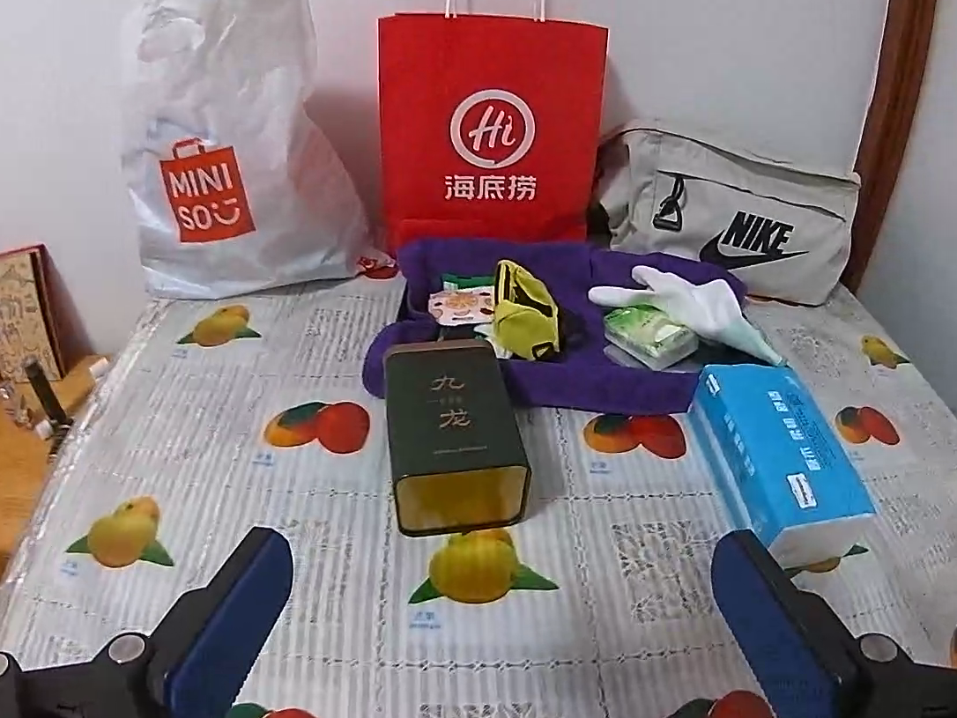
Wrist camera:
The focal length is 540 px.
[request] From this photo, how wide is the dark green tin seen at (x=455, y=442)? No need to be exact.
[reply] 3 inches.
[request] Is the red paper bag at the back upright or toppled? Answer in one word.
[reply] Upright
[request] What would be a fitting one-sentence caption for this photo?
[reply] A robot gripper faces a table with a fruit-print cover, holding a tin, a blue box, a purple cloth and several bags.
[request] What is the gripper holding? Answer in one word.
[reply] Nothing
